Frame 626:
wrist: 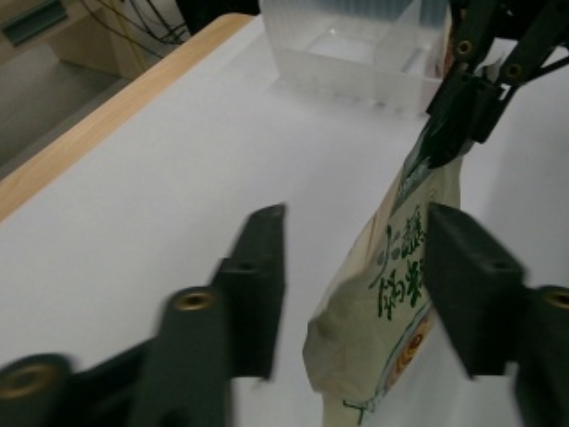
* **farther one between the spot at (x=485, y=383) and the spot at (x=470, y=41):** The spot at (x=485, y=383)
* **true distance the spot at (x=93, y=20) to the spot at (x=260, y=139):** 150.6 centimeters
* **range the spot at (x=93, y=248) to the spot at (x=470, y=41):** 32.8 centimeters
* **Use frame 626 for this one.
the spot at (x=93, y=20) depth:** 155.1 centimeters
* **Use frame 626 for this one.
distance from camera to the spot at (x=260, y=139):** 40.5 centimeters
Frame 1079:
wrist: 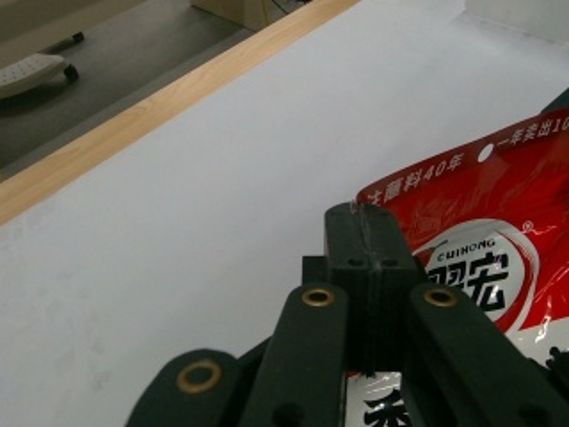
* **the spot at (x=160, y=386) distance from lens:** 5.7 centimeters
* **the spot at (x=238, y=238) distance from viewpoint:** 29.2 centimeters
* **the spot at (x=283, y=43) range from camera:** 49.2 centimeters
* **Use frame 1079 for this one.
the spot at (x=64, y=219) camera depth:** 33.3 centimeters
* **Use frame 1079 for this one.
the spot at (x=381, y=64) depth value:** 40.0 centimeters
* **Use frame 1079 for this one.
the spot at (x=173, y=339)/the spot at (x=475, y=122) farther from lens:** The spot at (x=475, y=122)
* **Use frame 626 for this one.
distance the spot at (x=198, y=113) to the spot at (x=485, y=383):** 38.4 centimeters
